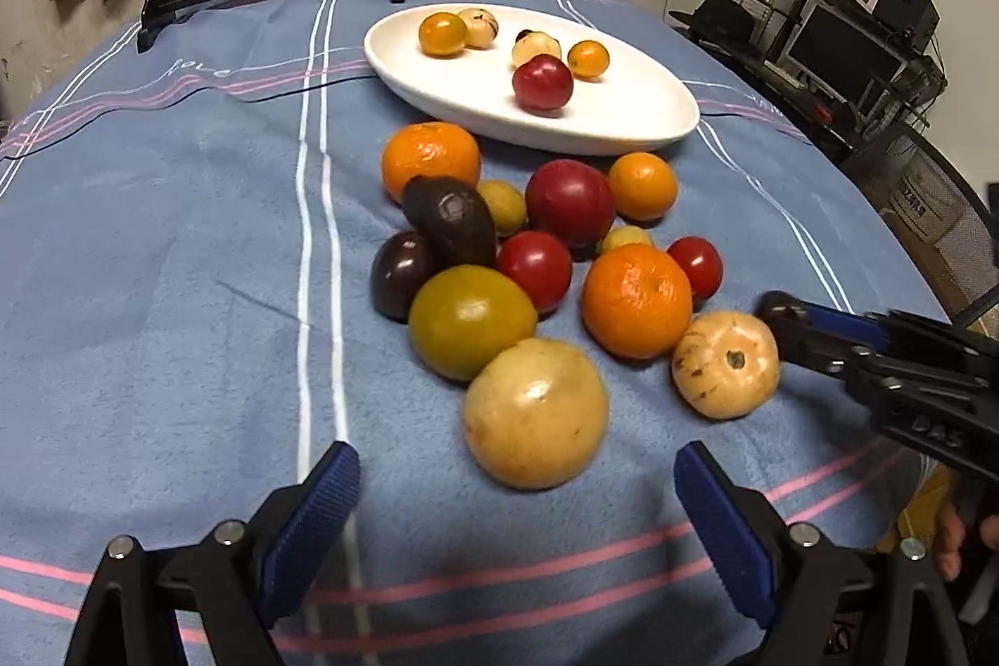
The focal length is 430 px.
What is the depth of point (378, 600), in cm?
9.5
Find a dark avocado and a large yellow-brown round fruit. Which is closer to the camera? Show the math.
Dark avocado: pixel (447, 210), depth ≈ 14.9 cm
Large yellow-brown round fruit: pixel (537, 411), depth ≈ 11.4 cm
Compare the depths: 11.4 < 14.9
Closer to the camera: large yellow-brown round fruit
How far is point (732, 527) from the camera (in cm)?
7.6
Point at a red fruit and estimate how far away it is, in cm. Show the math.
Pixel: (533, 258)
Edge pixels: (512, 237), (566, 294)
Size in the image = sqrt((566 - 512)^2 + (294 - 237)^2) = 79 px
True size ≈ 3.0 cm
Depth = focal length * true size / size in the image = 430 * 3.0 / 79 = 16.3 cm
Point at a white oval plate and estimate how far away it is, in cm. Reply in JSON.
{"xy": [639, 109], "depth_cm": 30.9}
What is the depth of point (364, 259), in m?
0.172
